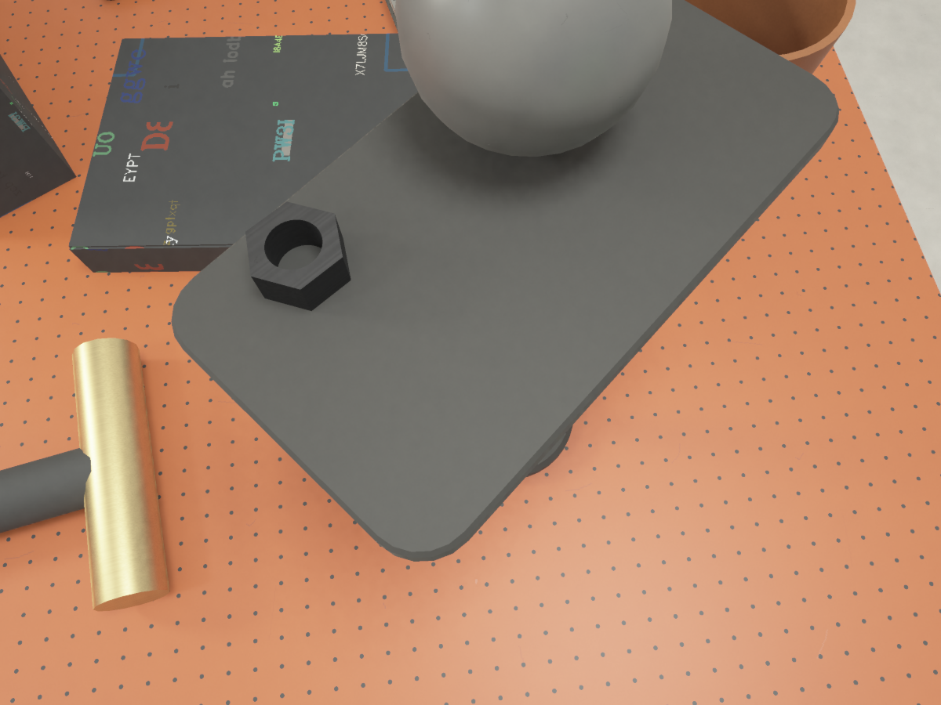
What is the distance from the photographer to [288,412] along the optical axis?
0.469 ft

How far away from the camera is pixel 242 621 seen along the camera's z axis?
0.919ft

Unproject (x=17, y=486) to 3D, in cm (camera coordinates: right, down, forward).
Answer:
(-18.0, 5.3, 27.8)

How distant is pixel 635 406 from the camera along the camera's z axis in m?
0.312

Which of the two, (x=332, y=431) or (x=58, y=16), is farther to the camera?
(x=58, y=16)

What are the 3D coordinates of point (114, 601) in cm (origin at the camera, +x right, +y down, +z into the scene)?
(-13.4, 9.4, 26.3)

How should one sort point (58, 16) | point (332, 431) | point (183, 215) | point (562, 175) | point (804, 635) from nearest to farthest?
point (332, 431) < point (562, 175) < point (804, 635) < point (183, 215) < point (58, 16)

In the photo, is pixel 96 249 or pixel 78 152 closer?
pixel 96 249

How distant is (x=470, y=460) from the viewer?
138 millimetres

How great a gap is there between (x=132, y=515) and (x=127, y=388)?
0.056 metres

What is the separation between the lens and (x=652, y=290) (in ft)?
0.500

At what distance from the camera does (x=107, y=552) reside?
26.6cm

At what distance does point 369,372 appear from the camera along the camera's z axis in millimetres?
146

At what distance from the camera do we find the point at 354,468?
0.138 m

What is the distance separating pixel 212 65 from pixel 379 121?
98 millimetres

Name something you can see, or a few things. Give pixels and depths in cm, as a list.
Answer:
- hammer (102, 479): 27.7 cm

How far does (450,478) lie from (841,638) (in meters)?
0.220

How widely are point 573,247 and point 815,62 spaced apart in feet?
0.529
